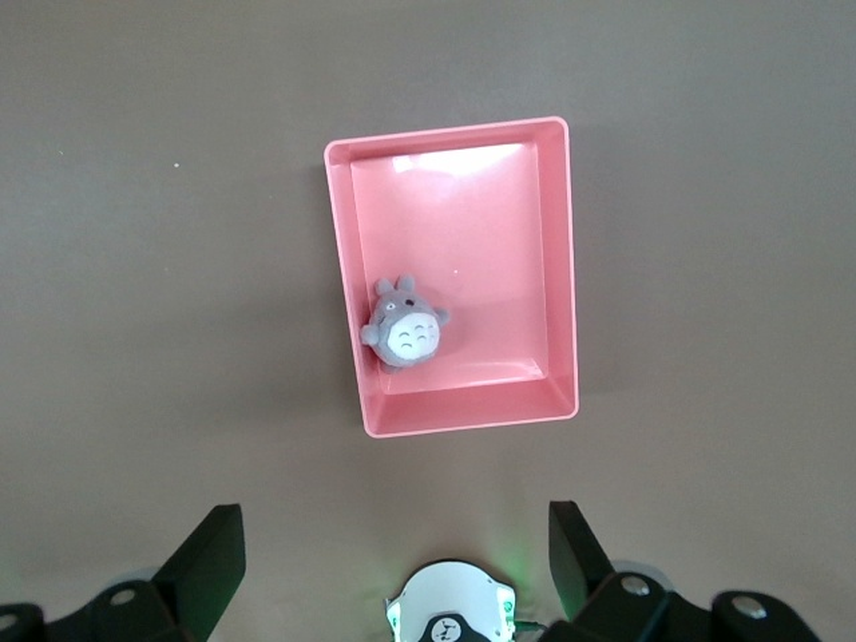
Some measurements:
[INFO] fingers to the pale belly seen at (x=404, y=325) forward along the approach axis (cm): 42.0
